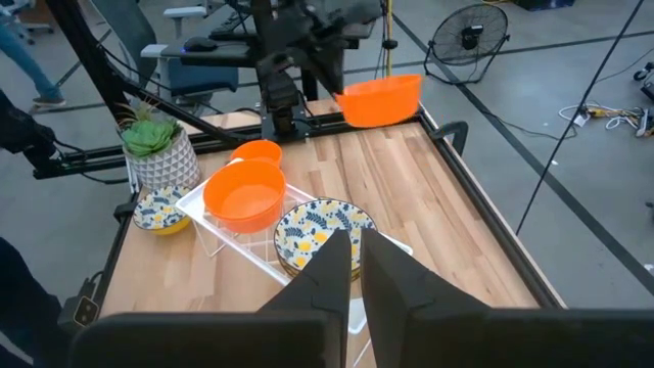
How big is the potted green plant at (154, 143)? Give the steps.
True size ≈ 18.3 cm
Opposite edges: (136, 106), (175, 184)
Apparent size = √((175 - 136)² + (184 - 106)²) = 87 px
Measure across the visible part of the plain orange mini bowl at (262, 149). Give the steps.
True size ≈ 11.0 cm
Opposite edges: (236, 148), (281, 154)
Apparent size = √((281 - 236)² + (154 - 148)²) = 45 px
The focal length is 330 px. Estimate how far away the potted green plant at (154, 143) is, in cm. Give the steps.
Distance from the camera = focal length · true size / apparent size = 330 · 18.3 / 87 = 69.4 cm
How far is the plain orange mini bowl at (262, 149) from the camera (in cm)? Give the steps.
Distance from the camera = focal length · true size / apparent size = 330 · 11.0 / 45 = 80.7 cm
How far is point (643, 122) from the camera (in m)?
2.170
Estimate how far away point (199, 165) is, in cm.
82.7
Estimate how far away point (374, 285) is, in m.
0.087
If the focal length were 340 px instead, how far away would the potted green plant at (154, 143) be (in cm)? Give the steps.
Distance from the camera = focal length · true size / apparent size = 340 · 18.3 / 87 = 71.5 cm
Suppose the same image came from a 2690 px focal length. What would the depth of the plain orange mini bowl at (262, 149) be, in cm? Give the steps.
Distance from the camera = focal length · true size / apparent size = 2690 · 11.0 / 45 = 657.6 cm
